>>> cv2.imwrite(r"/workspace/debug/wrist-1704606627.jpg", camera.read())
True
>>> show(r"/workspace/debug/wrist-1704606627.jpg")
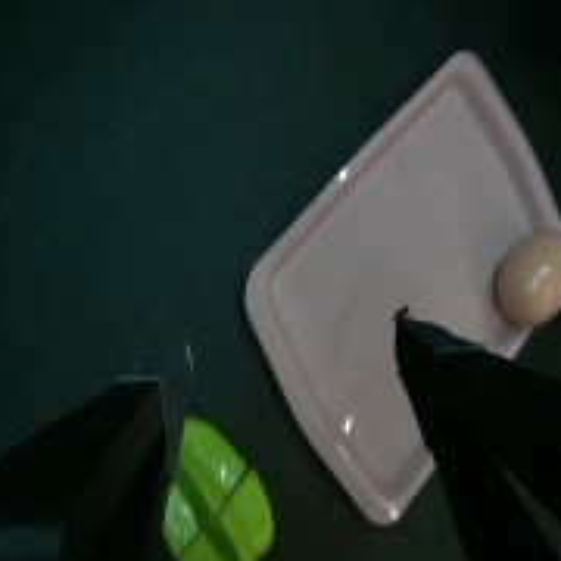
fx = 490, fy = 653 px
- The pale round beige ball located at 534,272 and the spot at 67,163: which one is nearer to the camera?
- the spot at 67,163
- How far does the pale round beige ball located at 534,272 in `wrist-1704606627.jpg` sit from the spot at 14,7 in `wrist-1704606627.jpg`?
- ~37.0 cm
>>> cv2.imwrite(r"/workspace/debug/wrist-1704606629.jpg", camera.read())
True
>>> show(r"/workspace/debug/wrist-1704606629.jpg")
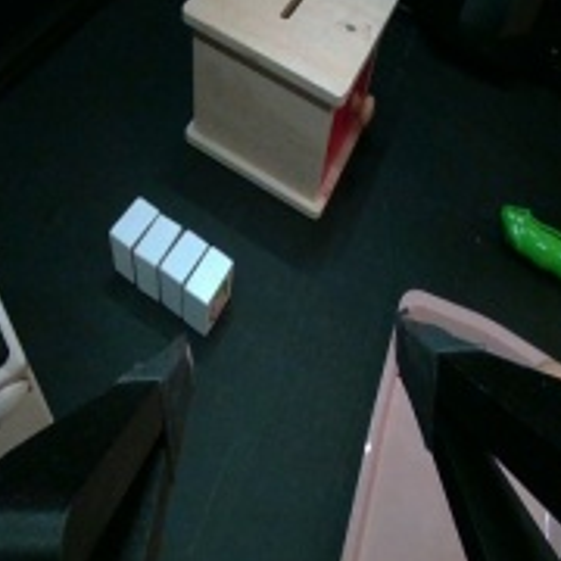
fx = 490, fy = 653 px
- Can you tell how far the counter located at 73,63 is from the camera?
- ~54.4 cm
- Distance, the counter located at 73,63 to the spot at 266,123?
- ~24.9 cm
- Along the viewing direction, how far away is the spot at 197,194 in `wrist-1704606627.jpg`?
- ~32.0 cm
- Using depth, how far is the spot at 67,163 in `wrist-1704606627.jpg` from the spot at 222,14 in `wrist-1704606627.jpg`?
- ~12.7 cm
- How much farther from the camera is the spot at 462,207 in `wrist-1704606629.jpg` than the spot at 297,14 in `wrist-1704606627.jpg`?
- 16.8 cm
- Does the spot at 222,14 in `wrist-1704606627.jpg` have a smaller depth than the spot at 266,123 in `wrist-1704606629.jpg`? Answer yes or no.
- yes
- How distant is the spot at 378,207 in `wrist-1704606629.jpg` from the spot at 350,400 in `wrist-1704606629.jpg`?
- ~16.8 cm
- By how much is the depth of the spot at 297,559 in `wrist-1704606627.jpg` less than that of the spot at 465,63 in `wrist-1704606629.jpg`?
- 30.6 cm
